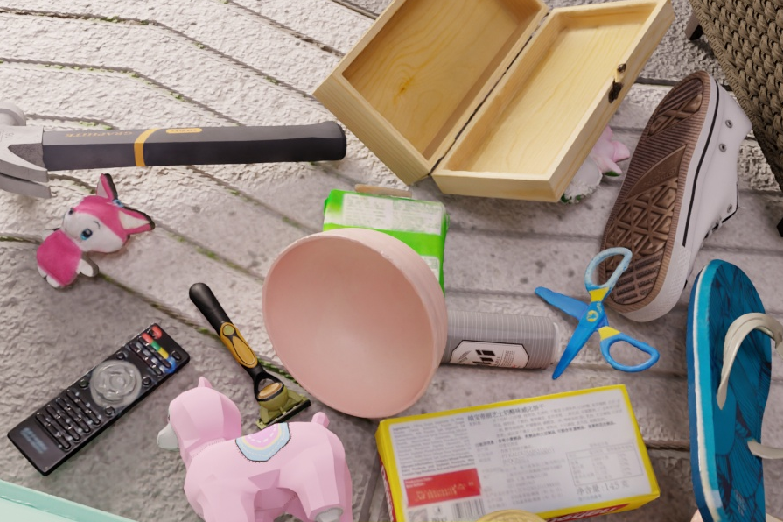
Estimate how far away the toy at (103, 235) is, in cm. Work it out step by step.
Edges: (51, 286), (133, 208)
Real span parallel to the image plane ≈ 9.5 cm
Apparent span = √((133 - 51)² + (286 - 208)²) = 113 px
Focal length ≈ 800 px
Distance from the camera = focal length × real span / apparent span = 800 × 9.5 / 113 = 67.3 cm
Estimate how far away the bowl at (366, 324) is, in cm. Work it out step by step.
Edges: (356, 228), (358, 417)
Real span parallel to the image plane ≈ 14.5 cm
Apparent span = √((358 - 356)² + (417 - 228)²) = 189 px
Distance from the camera = focal length × real span / apparent span = 800 × 14.5 / 189 = 61.4 cm
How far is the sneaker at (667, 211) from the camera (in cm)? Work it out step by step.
Edges: (726, 90), (623, 316)
Real span parallel to the image plane ≈ 22.3 cm
Apparent span = √((726 - 623)² + (316 - 90)²) = 248 px
Distance from the camera = focal length × real span / apparent span = 800 × 22.3 / 248 = 71.9 cm
